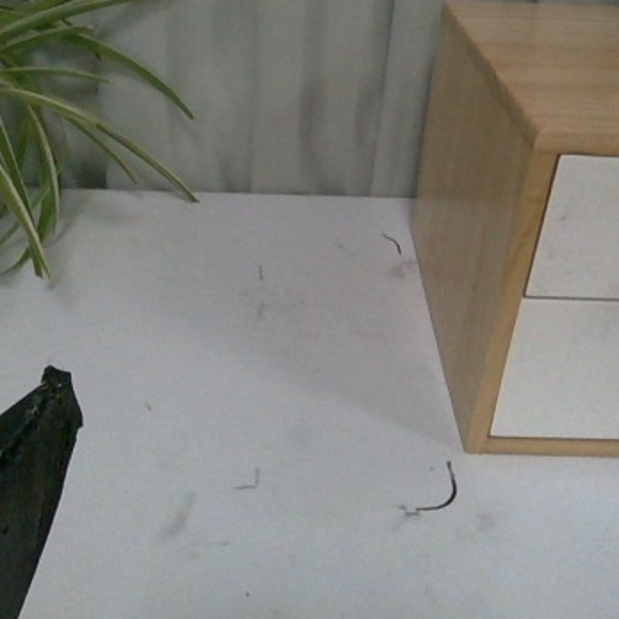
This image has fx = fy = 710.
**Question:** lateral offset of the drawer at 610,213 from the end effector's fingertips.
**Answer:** 0.145 meters to the right.

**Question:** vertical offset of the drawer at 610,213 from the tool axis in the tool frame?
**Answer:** 0.089 meters down.

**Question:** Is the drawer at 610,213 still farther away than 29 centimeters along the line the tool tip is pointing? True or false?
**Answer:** False.

